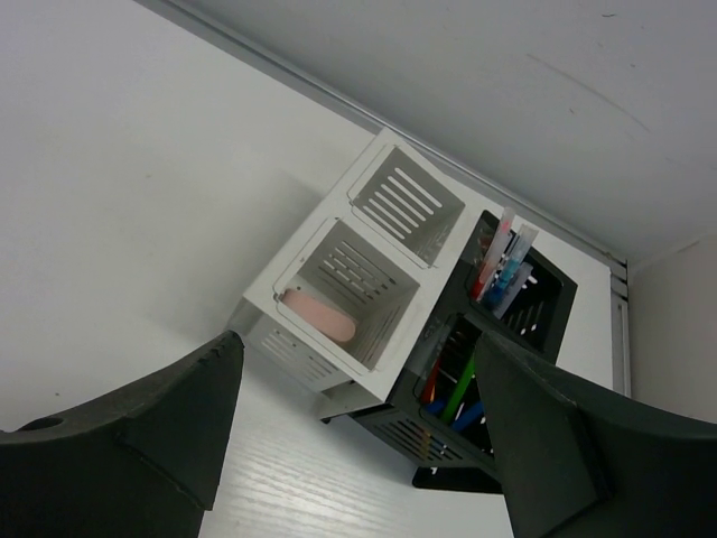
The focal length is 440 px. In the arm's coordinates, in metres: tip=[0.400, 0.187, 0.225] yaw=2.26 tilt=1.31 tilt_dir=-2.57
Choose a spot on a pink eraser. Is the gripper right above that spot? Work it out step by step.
Pink eraser: at (327, 319)
Spot straight below the gripper: (241, 421)
Gap right in the image ≈ 0.048 m
Gap up in the image ≈ 0.071 m
Image right, in the arm's axes = (cos(yaw), sin(yaw)) = (cos(2.26), sin(2.26)) = (-0.636, 0.772)
Image up, in the arm's axes = (-sin(yaw), cos(yaw)) = (-0.772, -0.636)
Move = gap right × image right + gap up × image up = 0.048 × (-0.636, 0.772) + 0.071 × (-0.772, -0.636) = (-0.085, -0.008) m
Target = tip + move = (0.400, 0.187) + (-0.085, -0.008) = (0.315, 0.179) m
Distance to move = √((-0.085)² + (-0.008)²) = 0.085 m
Lined up (within 0.02 m)? 0.085 ≥ 0.02, so no
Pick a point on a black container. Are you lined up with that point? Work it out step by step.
Black container: at (533, 322)
Spot straight below the gripper: (241, 421)
Gap right in the image ≈ 0.217 m
Gap up in the image ≈ 0.078 m
Image right, in the arm's axes = (cos(yaw), sin(yaw)) = (cos(2.26), sin(2.26)) = (-0.636, 0.772)
Image up, in the arm's axes = (-sin(yaw), cos(yaw)) = (-0.772, -0.636)
Move = gap right × image right + gap up × image up = 0.217 × (-0.636, 0.772) + 0.078 × (-0.772, -0.636) = (-0.198, 0.118) m
Target = tip + move = (0.400, 0.187) + (-0.198, 0.118) = (0.202, 0.305) m
Distance to move = √((-0.198)² + 0.118²) = 0.230 m
Lined up (within 0.02 m)? 0.230 ≥ 0.02, so no
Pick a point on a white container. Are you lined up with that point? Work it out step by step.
White container: at (376, 249)
Spot straight below the gripper: (241, 421)
Gap right in the image ≈ 0.058 m
Gap up in the image ≈ 0.101 m
Image right, in the arm's axes = (cos(yaw), sin(yaw)) = (cos(2.26), sin(2.26)) = (-0.636, 0.772)
Image up, in the arm's axes = (-sin(yaw), cos(yaw)) = (-0.772, -0.636)
Move = gap right × image right + gap up × image up = 0.058 × (-0.636, 0.772) + 0.101 × (-0.772, -0.636) = (-0.115, -0.019) m
Target = tip + move = (0.400, 0.187) + (-0.115, -0.019) = (0.285, 0.168) m
Distance to move = √((-0.115)² + (-0.019)²) = 0.117 m
Lined up (within 0.02 m)? 0.117 ≥ 0.02, so no
